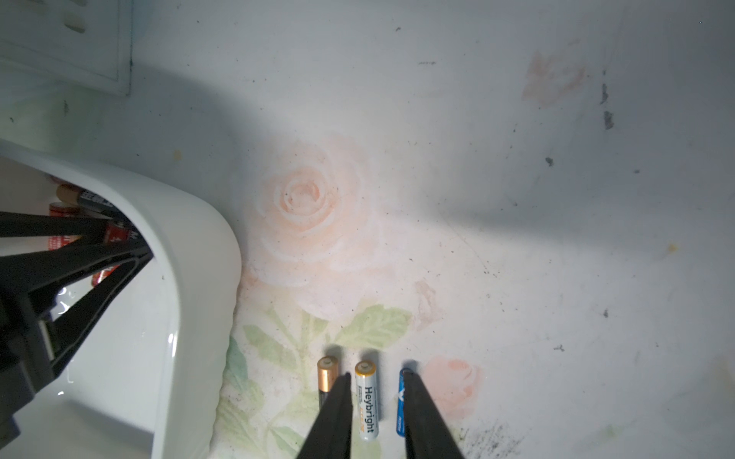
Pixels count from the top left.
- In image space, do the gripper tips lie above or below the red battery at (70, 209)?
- below
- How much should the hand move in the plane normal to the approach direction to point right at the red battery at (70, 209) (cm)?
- left 19.7 centimetres; up 2.7 centimetres
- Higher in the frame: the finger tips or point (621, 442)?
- the finger tips
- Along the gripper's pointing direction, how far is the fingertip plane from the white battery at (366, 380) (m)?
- 0.048 metres
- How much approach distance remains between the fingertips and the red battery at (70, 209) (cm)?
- 9.3 centimetres
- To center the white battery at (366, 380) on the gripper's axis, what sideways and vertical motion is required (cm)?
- left 0.3 centimetres; down 6.5 centimetres
